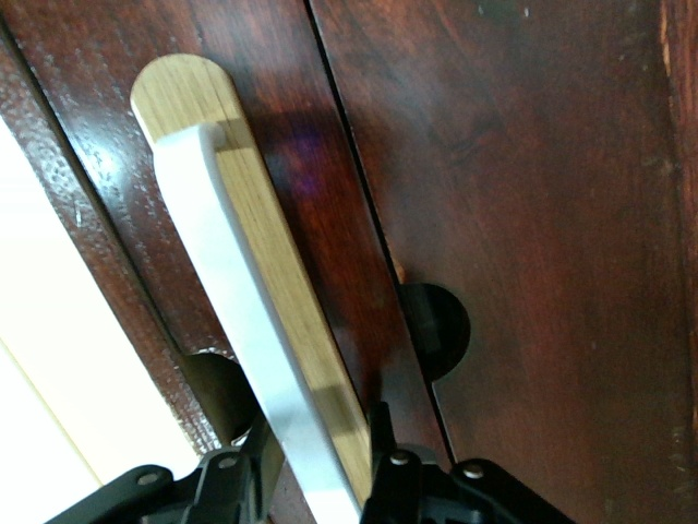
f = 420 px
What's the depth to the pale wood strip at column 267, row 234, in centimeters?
13.5 cm
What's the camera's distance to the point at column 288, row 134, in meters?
0.131 m
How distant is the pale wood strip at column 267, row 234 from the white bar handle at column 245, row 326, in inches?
1.4 in
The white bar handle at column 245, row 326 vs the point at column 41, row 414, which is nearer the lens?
the white bar handle at column 245, row 326
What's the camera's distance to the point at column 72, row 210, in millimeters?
133 mm
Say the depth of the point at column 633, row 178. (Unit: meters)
0.141 m
